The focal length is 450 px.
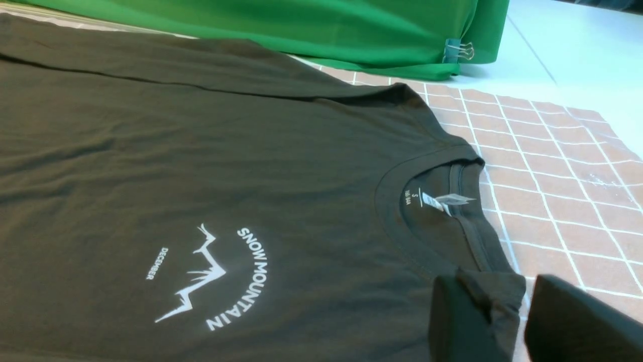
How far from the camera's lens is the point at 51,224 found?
0.322 meters

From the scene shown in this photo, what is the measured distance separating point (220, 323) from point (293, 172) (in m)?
0.169

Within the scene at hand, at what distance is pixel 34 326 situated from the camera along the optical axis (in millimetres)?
258

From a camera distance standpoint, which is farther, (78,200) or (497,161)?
(497,161)

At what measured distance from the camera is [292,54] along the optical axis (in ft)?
2.146

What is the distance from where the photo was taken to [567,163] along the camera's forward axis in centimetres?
47.7

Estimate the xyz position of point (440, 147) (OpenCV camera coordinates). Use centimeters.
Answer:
(11.4, -4.4, 47.6)

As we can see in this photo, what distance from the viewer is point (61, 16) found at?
0.667 m

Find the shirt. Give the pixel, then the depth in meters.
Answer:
(200, 166), 0.400 meters

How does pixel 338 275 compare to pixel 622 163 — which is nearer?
pixel 338 275

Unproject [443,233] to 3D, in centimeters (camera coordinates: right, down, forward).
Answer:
(9.0, 3.5, 36.4)

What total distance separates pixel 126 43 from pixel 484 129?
1.522 feet

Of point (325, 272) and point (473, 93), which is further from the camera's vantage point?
point (473, 93)

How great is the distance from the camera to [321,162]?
429 millimetres

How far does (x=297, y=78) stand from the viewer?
0.578 m

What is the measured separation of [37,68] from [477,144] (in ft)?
1.631

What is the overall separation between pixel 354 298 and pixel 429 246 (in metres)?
0.083

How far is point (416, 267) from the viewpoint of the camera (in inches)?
13.06
